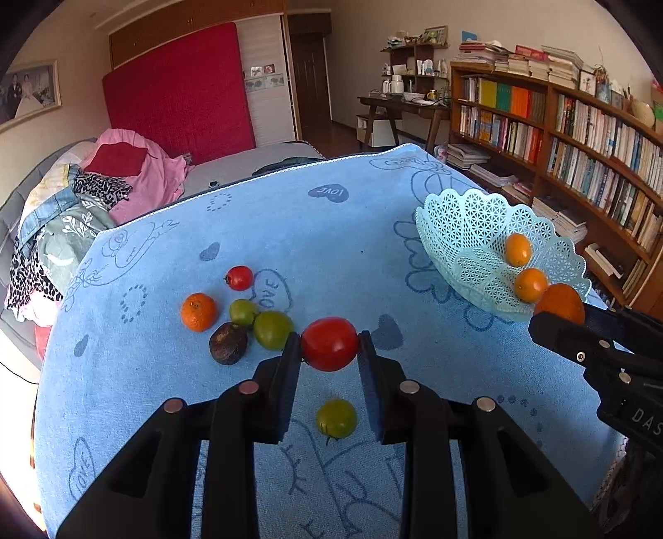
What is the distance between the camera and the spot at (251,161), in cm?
I'd estimate 173.8cm.
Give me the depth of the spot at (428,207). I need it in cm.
27.4cm.
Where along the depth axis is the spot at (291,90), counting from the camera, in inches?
Roughly 106.4in from the viewpoint.
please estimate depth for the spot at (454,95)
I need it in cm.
I'd estimate 132.3cm.
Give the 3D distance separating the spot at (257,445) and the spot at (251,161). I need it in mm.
About 1933mm, straight-line.
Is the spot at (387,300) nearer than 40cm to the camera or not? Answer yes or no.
yes
